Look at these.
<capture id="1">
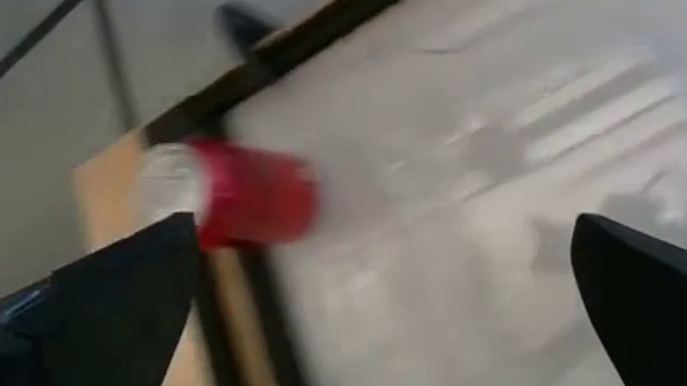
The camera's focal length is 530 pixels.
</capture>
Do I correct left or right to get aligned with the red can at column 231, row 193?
Left, judging by the image.
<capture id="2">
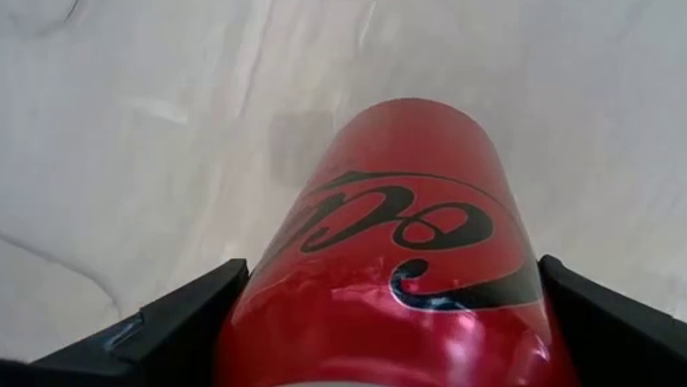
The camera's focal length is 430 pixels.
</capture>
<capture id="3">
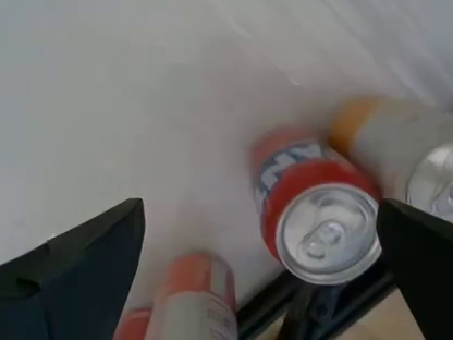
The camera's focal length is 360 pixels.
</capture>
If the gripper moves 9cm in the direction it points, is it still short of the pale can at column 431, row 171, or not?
no
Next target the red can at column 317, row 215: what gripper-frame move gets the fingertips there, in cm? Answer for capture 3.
3cm to the right, 4cm down and 6cm forward to get there.
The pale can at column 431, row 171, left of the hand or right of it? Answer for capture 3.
Right, as far as I can tell.
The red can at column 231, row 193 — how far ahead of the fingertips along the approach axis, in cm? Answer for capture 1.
About 17cm, forward only.
